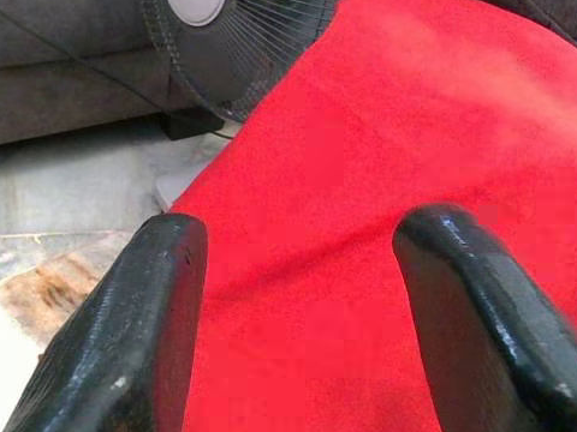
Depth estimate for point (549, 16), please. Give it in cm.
29 cm
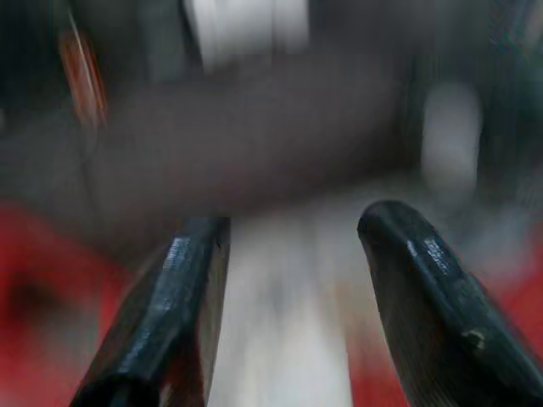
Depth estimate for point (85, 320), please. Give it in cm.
76 cm
